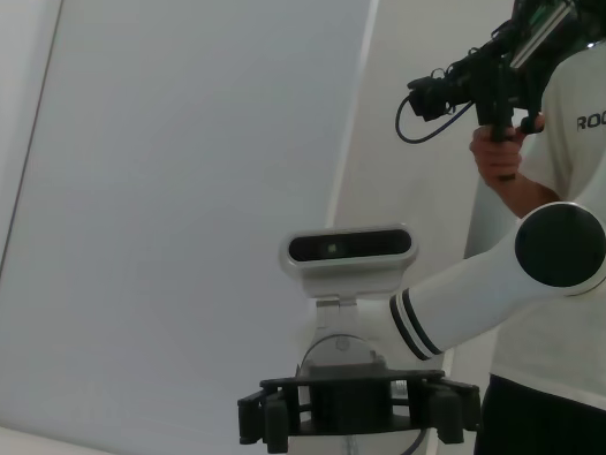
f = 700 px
(1) How far back from the lens is the spot at pixel (408, 77)?
Solution: 1.965 metres
(2) which of the spot at pixel (476, 207) and the spot at pixel (559, 93) does the camera see from farther away
Solution: The spot at pixel (476, 207)
(3) Is the person @ (581, 169) at less than 2 metres from the camera?
Solution: Yes
(4) What's the depth to the spot at pixel (307, 66)?
Solution: 0.865 metres
(5) Let me check the distance from the person @ (581, 169) to the spot at pixel (559, 93).
Solution: 0.138 metres
(6) What's the distance to the spot at pixel (540, 358) from the camera position?
Solution: 1.113 metres
(7) Depth-wise, the spot at pixel (504, 341) or the spot at pixel (173, 354): which comes first?
Solution: The spot at pixel (173, 354)
